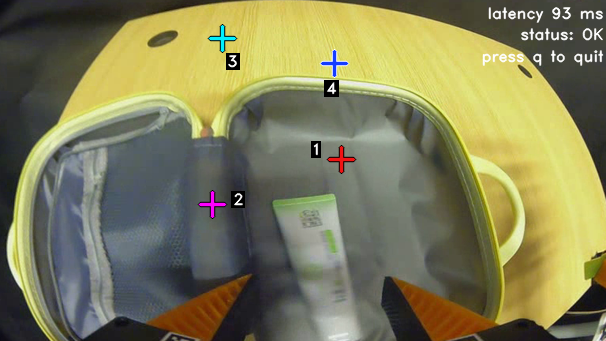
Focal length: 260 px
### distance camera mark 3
36.4cm

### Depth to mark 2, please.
17.8cm

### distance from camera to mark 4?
36.1cm

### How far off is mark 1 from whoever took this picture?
27.3cm

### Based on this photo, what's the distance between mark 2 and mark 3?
34.9cm

